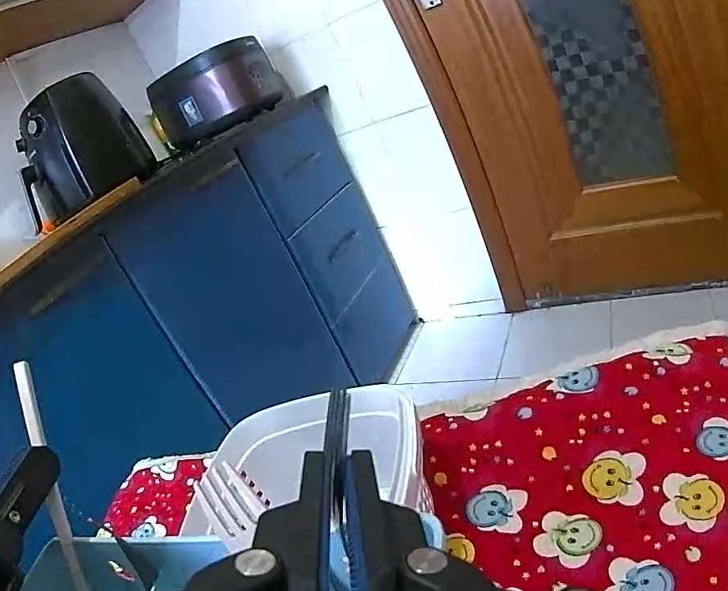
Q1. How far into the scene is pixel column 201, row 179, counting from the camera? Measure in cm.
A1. 88.4 centimeters

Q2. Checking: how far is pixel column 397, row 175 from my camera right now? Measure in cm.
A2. 133.7 centimeters

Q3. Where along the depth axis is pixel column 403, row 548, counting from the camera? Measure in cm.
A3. 8.3 centimeters

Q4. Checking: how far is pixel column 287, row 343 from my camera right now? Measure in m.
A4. 1.034 meters

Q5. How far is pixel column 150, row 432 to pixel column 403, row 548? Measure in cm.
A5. 74.2 centimeters

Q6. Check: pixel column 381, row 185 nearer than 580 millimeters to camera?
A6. no

